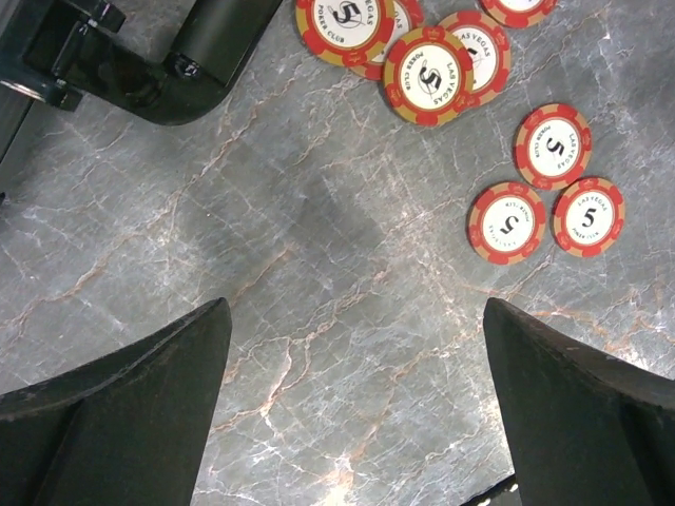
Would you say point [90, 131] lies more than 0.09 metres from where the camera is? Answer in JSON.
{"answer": true}
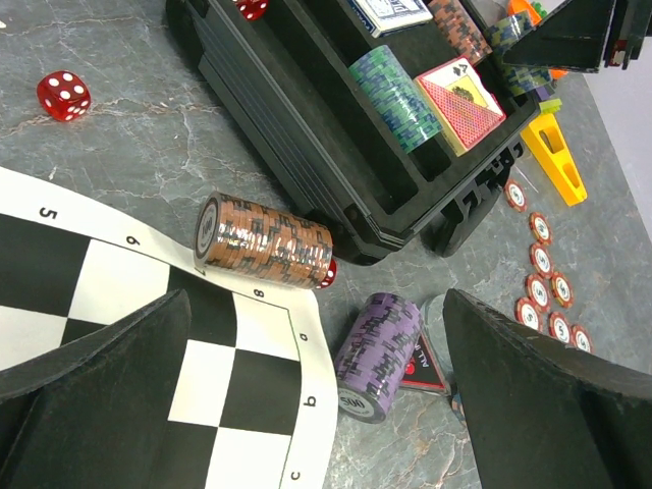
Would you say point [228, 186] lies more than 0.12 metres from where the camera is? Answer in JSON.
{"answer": true}
